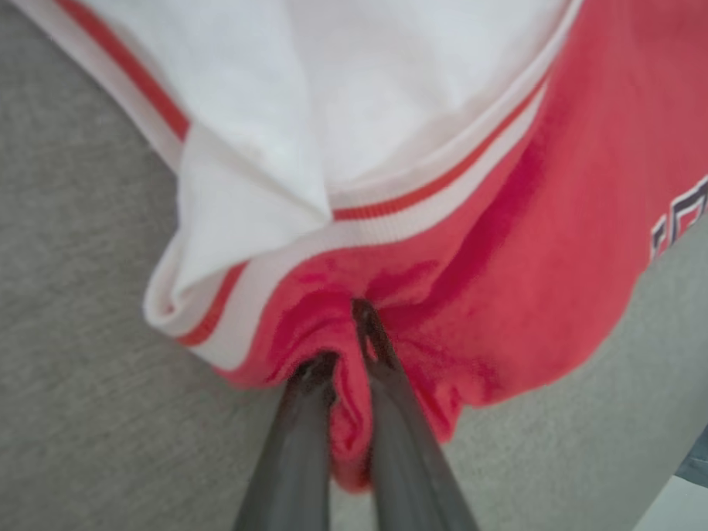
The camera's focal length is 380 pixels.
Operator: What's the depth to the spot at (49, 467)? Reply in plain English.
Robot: About 6.9 cm.
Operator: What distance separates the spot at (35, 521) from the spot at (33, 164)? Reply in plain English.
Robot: Around 6.7 cm.
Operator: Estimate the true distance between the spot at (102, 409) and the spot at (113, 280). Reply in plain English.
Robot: ~2.4 cm
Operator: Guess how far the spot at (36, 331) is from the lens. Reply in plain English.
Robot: Around 6.8 cm.
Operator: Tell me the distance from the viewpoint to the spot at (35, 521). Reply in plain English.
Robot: 6.9 cm or so.
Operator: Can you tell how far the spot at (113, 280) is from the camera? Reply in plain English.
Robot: Looks like 7.1 cm.
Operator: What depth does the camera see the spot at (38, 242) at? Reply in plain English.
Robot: Its depth is about 6.8 cm.
